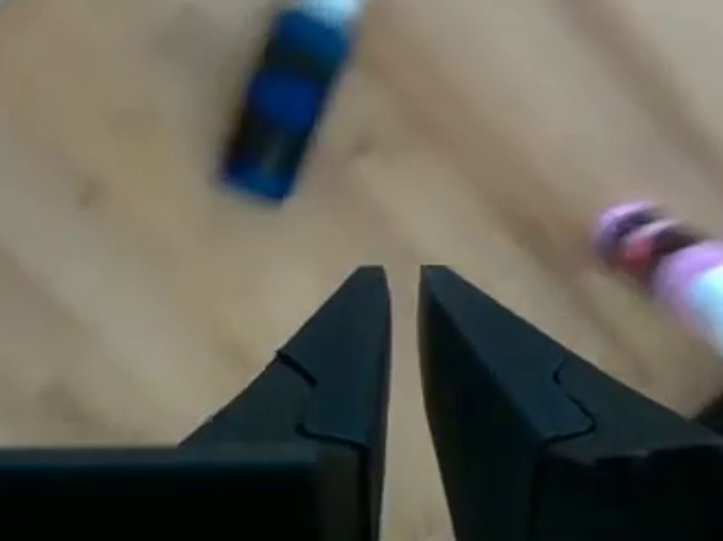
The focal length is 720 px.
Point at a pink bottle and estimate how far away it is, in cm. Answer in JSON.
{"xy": [704, 279], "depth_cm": 24.0}
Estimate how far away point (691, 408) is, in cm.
34.3
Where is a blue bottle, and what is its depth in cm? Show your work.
Location: (285, 88)
Opposite edges: (260, 58), (334, 86)
Apparent span = sqrt((334 - 260)^2 + (86 - 58)^2) = 79 px
Actual span: about 3.0 cm
Depth = focal length * actual span / apparent span = 720 * 3.0 / 79 = 27.3 cm
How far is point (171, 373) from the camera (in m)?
0.325
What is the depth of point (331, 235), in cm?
31.7
